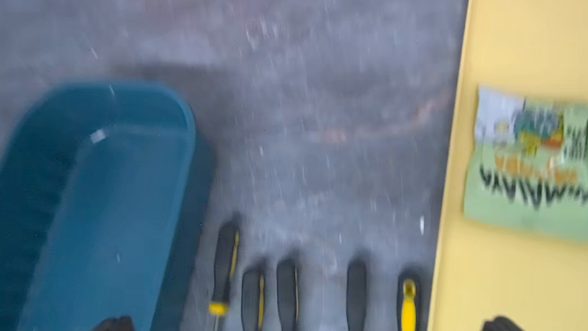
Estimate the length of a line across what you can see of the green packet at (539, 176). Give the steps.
Actual span ~ 9.3 cm
Opposite edges: (532, 231), (551, 101)
Apparent span = sqrt((551 - 532)**2 + (231 - 101)**2) = 131 px
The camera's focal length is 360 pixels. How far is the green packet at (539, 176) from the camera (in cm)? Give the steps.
Distance from the camera = focal length * actual span / apparent span = 360 * 9.3 / 131 = 25.6 cm
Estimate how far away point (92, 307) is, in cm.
29.7
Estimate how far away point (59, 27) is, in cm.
42.6
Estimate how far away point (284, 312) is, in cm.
25.8
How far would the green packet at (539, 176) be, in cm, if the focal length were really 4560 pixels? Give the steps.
Distance from the camera = focal length * actual span / apparent span = 4560 * 9.3 / 131 = 323.7 cm
